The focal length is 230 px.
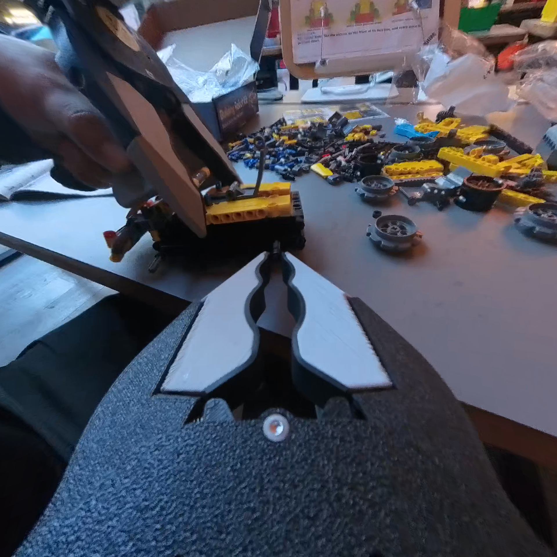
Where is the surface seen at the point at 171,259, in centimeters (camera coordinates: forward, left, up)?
(19.6, 9.0, 1.6)

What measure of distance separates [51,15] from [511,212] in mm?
340

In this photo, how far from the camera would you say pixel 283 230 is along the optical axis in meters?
0.176

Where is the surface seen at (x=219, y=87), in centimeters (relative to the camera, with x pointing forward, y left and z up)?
(45.2, 11.4, 37.0)

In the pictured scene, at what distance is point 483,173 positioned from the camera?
23.5 centimetres

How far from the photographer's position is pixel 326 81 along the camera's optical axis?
600 mm

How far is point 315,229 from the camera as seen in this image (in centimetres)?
20.7

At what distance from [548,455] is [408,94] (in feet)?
1.926

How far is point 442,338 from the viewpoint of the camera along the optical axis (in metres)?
0.128

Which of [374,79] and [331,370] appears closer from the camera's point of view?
[331,370]

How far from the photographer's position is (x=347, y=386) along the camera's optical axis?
0.064 metres

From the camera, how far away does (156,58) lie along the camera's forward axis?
0.182 metres

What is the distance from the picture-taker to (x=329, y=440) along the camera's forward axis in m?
0.050

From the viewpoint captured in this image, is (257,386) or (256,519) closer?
(256,519)

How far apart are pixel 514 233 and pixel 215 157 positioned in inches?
9.87

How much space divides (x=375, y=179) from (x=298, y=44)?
0.422 meters

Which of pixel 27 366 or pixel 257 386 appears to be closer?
pixel 257 386
